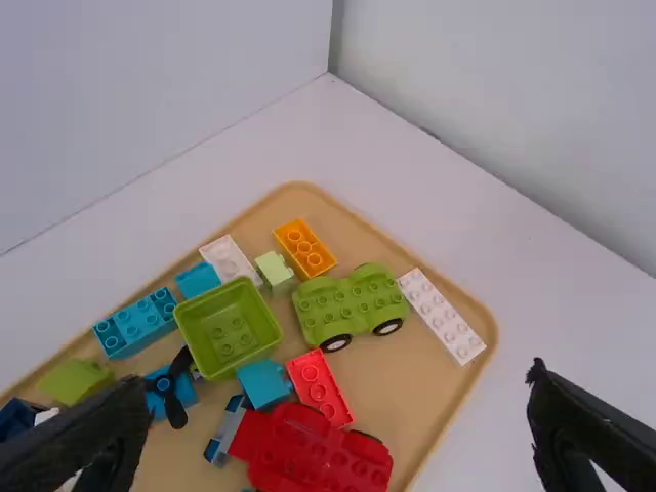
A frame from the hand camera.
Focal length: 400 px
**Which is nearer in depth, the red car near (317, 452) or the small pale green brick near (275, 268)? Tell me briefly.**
It's the red car.

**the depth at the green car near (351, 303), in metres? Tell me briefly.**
Maybe 0.348 metres.

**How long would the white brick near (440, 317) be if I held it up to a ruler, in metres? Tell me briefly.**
Somewhere around 0.096 metres.

